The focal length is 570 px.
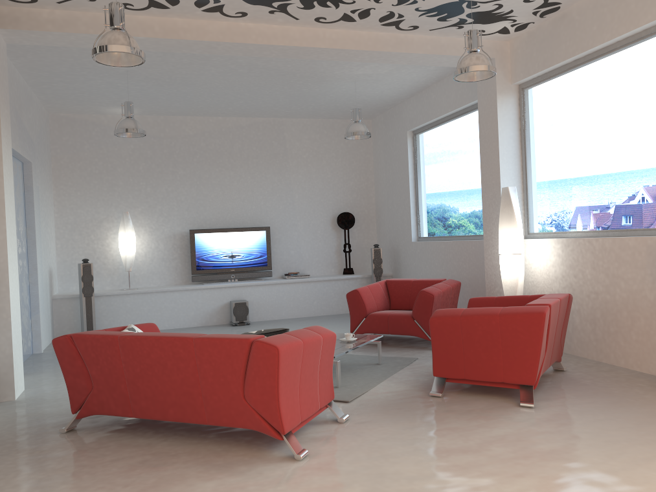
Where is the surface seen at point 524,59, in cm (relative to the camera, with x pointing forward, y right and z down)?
(643, 220, -209)

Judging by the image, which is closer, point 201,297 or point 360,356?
point 360,356

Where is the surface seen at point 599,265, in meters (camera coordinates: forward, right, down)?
(5.49, 2.60, 0.18)

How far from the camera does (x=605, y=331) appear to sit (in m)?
5.46

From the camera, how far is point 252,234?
9.84m

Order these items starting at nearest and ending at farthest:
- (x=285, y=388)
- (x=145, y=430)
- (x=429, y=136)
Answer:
(x=285, y=388)
(x=145, y=430)
(x=429, y=136)

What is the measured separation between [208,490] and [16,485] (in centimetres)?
114

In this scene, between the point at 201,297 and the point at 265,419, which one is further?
the point at 201,297

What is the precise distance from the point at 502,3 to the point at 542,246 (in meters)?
2.55

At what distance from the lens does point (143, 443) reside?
3.83 m

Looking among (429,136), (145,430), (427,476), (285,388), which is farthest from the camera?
(429,136)

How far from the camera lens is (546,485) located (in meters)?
2.93

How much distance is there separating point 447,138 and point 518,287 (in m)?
3.01

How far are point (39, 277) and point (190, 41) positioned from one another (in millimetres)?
4028

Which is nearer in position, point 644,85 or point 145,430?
point 145,430

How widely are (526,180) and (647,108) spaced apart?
176 cm

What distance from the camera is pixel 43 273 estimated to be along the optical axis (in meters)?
7.92

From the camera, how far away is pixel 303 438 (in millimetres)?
3782

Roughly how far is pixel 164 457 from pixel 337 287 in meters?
6.49

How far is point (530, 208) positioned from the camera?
21.8 feet

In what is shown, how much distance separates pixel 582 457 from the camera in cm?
326

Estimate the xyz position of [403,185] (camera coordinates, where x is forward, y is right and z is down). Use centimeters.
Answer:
(958, 125, -101)

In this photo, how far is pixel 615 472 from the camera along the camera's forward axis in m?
3.03
